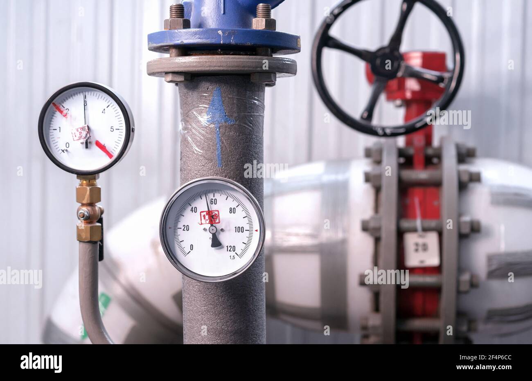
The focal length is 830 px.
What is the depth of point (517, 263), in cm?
119.4
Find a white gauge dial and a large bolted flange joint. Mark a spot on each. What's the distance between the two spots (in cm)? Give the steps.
White gauge dial: pixel (212, 229), depth: about 83.6 cm
Large bolted flange joint: pixel (222, 48), depth: about 84.1 cm
Offset across the image: about 18.5 cm
Depth offset = 84.1 - 83.6 = 0.5 cm
Total distance = sqrt(offset across the image^2 + depth offset^2) = sqrt(18.5^2 + 0.5^2) = 18.5 cm
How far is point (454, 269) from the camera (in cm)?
116.1
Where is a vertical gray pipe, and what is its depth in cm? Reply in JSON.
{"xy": [202, 160], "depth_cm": 85.9}
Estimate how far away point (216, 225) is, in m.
0.839
